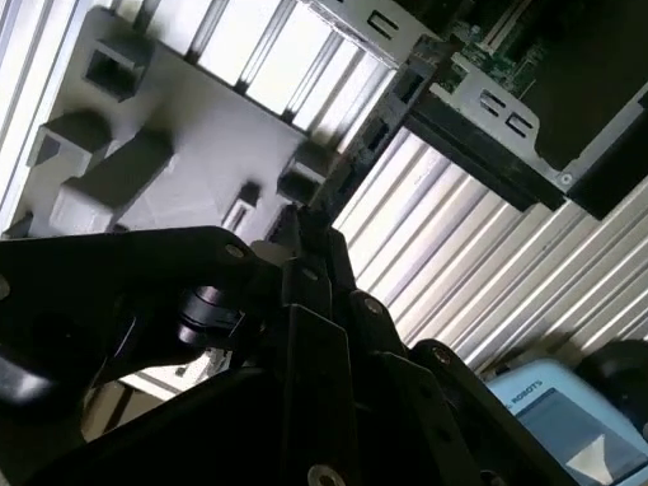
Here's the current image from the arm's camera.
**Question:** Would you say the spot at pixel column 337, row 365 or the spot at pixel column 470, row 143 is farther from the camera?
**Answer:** spot at pixel column 470, row 143

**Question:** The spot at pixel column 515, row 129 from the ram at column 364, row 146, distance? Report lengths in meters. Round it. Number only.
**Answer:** 0.09

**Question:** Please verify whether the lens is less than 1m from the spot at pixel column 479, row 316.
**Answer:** Yes.

